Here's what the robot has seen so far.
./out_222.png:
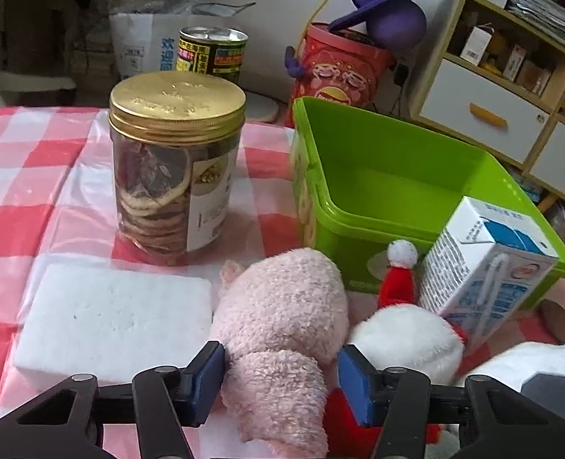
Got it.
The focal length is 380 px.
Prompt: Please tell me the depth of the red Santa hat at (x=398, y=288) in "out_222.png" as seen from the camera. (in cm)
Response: ~21.6 cm.

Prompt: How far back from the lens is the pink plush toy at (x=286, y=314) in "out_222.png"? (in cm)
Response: ~16.2 cm.

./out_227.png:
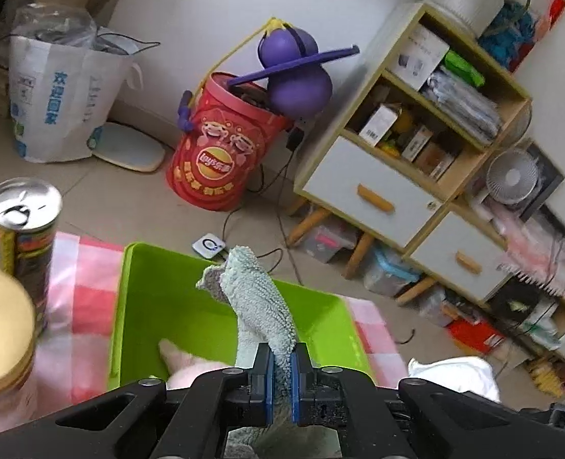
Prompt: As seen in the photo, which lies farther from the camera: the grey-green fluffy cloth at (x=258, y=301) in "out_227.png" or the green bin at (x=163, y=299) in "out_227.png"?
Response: The green bin.

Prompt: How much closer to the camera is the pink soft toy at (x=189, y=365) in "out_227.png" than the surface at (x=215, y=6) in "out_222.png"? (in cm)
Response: 72.1 cm.

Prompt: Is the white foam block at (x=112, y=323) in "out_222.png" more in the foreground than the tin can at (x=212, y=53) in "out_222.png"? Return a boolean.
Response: True

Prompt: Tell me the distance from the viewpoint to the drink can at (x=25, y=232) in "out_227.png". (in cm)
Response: ~19.8 cm.

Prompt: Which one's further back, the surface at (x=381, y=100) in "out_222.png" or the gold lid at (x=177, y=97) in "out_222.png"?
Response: The surface at (x=381, y=100) in "out_222.png".

